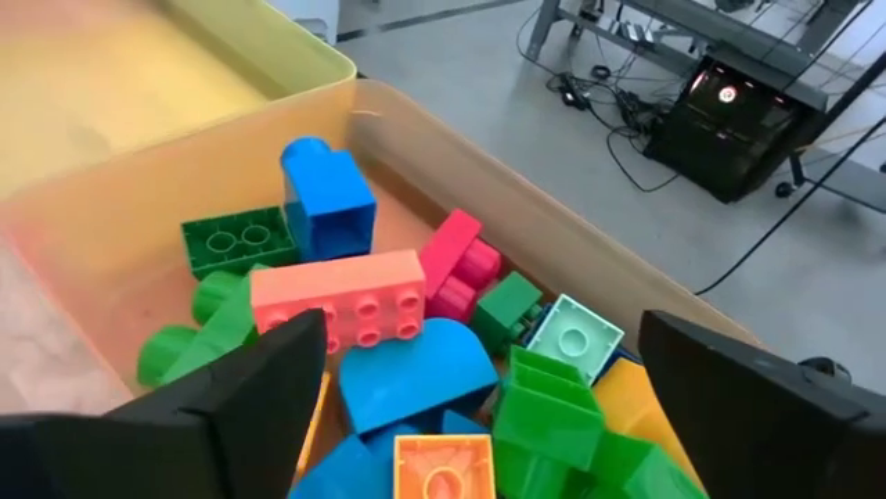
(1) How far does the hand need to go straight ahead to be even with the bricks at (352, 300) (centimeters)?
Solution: 5.5 centimeters from the fingertips.
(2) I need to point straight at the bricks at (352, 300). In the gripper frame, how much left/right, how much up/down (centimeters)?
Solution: It's 4.6 centimeters to the left and 2.1 centimeters down in the gripper's frame.
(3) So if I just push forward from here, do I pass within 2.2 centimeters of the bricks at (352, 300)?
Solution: No.
